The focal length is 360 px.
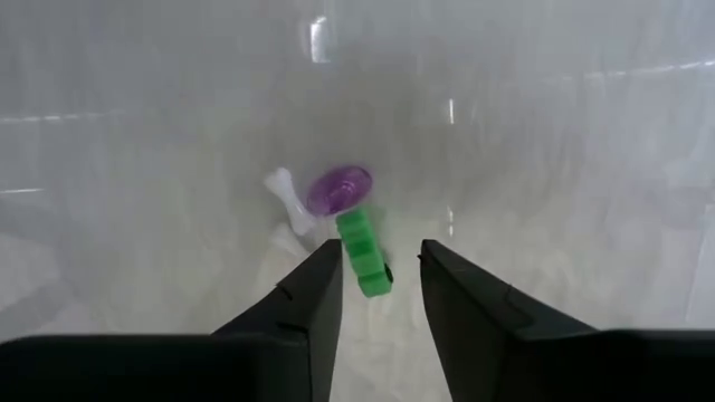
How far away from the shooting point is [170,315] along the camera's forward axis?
0.148m

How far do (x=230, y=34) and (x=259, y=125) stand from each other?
30 mm

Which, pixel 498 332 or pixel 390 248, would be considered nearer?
pixel 498 332

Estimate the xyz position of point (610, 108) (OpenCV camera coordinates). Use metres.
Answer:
(0.086, -0.030, 0.121)

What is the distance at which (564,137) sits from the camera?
12.4 centimetres

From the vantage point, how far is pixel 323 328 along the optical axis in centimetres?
7.2

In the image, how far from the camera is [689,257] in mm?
136

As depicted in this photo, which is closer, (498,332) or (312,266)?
(498,332)

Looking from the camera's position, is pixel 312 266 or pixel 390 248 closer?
pixel 312 266

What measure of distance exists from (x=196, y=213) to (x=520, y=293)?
0.112 meters

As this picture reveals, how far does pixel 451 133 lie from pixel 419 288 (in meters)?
0.061

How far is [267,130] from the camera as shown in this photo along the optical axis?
125mm

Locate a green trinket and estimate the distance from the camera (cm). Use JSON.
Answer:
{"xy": [363, 251], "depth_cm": 12.6}

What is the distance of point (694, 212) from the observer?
131 millimetres

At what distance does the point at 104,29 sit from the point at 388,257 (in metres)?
0.123

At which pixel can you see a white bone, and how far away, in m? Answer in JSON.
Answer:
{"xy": [288, 200], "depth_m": 0.131}

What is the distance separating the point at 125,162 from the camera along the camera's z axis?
130 mm

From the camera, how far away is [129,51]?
0.119 m

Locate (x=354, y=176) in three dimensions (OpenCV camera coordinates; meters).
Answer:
(0.000, -0.008, 0.128)
